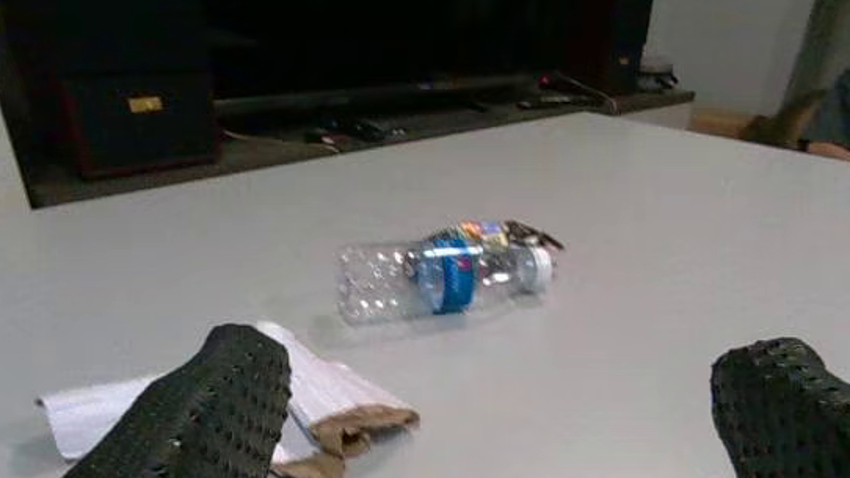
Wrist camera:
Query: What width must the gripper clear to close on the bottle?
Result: 0.051m
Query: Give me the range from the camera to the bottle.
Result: 0.394m
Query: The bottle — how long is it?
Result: 0.142m
